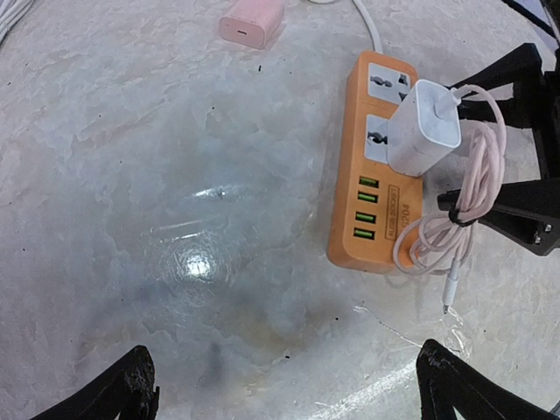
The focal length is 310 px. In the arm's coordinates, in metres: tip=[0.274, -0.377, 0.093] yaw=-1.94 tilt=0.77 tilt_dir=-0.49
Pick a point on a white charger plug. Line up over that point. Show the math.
White charger plug: pixel (423, 127)
Where the gripper would land: (268, 338)
Error right in the image ≈ 0.074 m
Error up in the image ≈ 0.102 m
Image right, in the arm's axes = (cos(yaw), sin(yaw)) = (cos(-1.94), sin(-1.94)) = (-0.361, -0.933)
Image up, in the arm's axes = (-sin(yaw), cos(yaw)) = (0.933, -0.361)
Move = error right × image right + error up × image up = 0.074 × (-0.361, -0.933) + 0.102 × (0.933, -0.361) = (0.068, -0.106) m
Target = tip + move = (0.274, -0.377) + (0.068, -0.106) = (0.342, -0.483) m
Length of the move = √(0.068² + (-0.106)²) = 0.126 m
Lined up before the move (within 0.02 m)? 0.126 ≥ 0.02, so no
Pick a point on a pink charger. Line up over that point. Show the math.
Pink charger: pixel (251, 22)
Where the gripper would land: (268, 338)
Error right in the image ≈ -0.013 m
Error up in the image ≈ 0.224 m
Image right, in the arm's axes = (cos(yaw), sin(yaw)) = (cos(-1.94), sin(-1.94)) = (-0.361, -0.933)
Image up, in the arm's axes = (-sin(yaw), cos(yaw)) = (0.933, -0.361)
Move = error right × image right + error up × image up = -0.013 × (-0.361, -0.933) + 0.224 × (0.933, -0.361) = (0.214, -0.069) m
Target = tip + move = (0.274, -0.377) + (0.214, -0.069) = (0.488, -0.446) m
Length of the move = √(0.214² + (-0.069)²) = 0.225 m
Lined up before the move (within 0.02 m)? 0.225 ≥ 0.02, so no
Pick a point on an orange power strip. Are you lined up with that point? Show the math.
Orange power strip: pixel (378, 200)
Where the gripper would land: (268, 338)
Error right in the image ≈ 0.063 m
Error up in the image ≈ 0.077 m
Image right, in the arm's axes = (cos(yaw), sin(yaw)) = (cos(-1.94), sin(-1.94)) = (-0.361, -0.933)
Image up, in the arm's axes = (-sin(yaw), cos(yaw)) = (0.933, -0.361)
Move = error right × image right + error up × image up = 0.063 × (-0.361, -0.933) + 0.077 × (0.933, -0.361) = (0.049, -0.087) m
Target = tip + move = (0.274, -0.377) + (0.049, -0.087) = (0.323, -0.464) m
Length of the move = √(0.049² + (-0.087)²) = 0.100 m
Lined up (within 0.02 m)? 0.100 ≥ 0.02, so no
